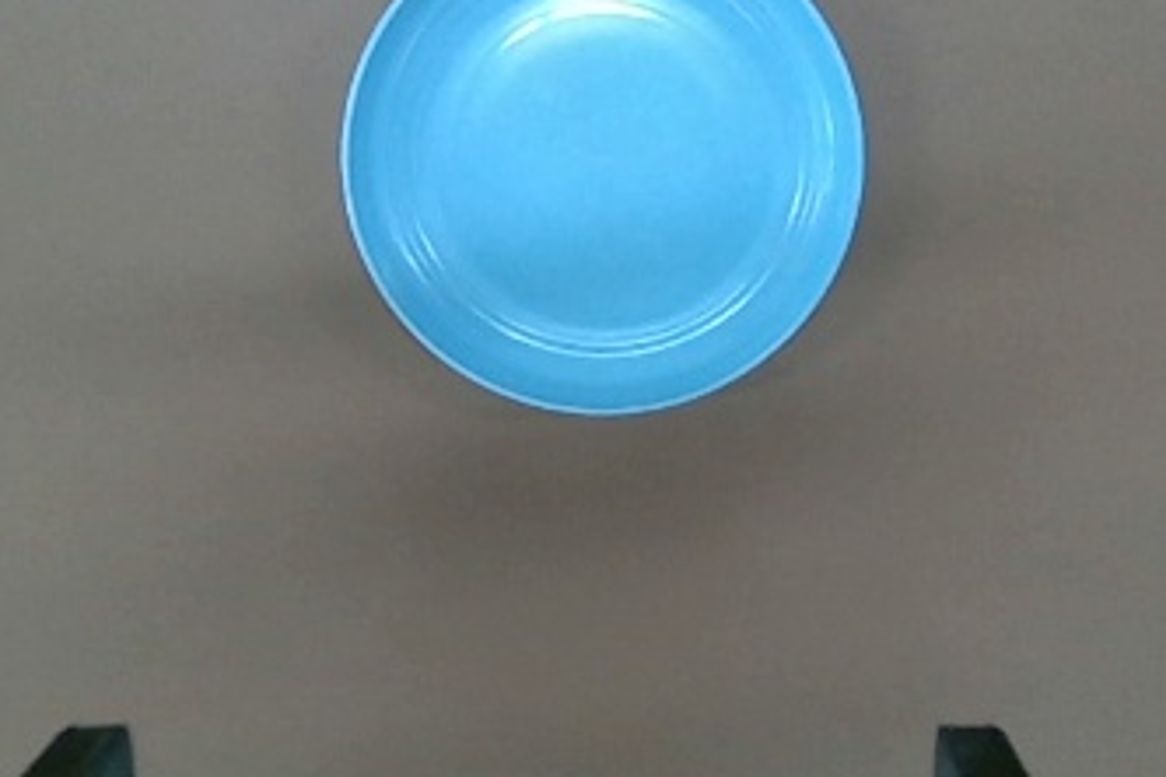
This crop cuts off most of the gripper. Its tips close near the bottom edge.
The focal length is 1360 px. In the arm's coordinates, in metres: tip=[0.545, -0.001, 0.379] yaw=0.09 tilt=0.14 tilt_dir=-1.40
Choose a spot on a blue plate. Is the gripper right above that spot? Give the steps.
Blue plate: at (600, 141)
Going straight down, the gripper lands at: (585, 184)
Offset right in the picture ≈ 0.007 m
Offset up in the picture ≈ 0.016 m
Picture right, in the arm's axes = (cos(yaw), sin(yaw)) = (cos(0.09), sin(0.09)) = (0.996, 0.090)
Picture up, in the arm's axes = (-sin(yaw), cos(yaw)) = (-0.090, 0.996)
Move = offset right × picture right + offset up × picture up = 0.007 × (0.996, 0.090) + 0.016 × (-0.090, 0.996) = (0.006, 0.017) m
Target = tip + move = (0.545, -0.001) + (0.006, 0.017) = (0.551, 0.016) m
Length of the move = √(0.006² + 0.017²) = 0.018 m
Lined up (within 0.02 m)? 0.018 < 0.02, so yes
